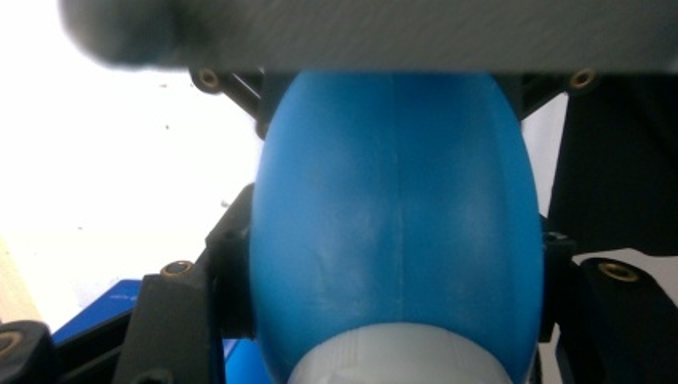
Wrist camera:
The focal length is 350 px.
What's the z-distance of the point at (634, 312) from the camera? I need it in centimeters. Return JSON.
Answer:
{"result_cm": 6.0}
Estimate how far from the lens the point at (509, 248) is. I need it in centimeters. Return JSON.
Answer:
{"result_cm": 6.2}
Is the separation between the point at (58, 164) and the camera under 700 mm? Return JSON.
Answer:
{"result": true}
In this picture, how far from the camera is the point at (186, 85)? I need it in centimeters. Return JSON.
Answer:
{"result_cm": 26.2}
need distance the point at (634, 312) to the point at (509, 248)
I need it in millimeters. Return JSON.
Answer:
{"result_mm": 24}
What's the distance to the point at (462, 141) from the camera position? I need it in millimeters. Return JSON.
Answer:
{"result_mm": 62}
